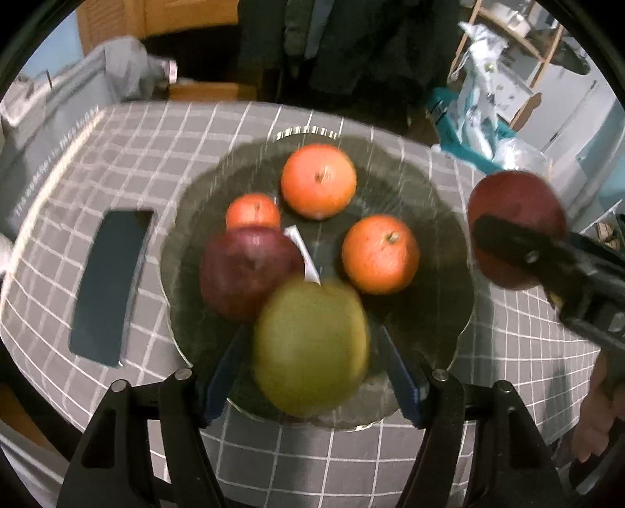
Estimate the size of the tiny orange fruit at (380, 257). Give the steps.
Real span ~ 5.9 cm
Endpoints: (368, 217), (392, 292)
Span in the image = sqrt((392 - 368)**2 + (292 - 217)**2) = 79 px
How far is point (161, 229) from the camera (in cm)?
20.4
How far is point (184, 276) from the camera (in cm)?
15.9
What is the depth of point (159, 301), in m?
0.178
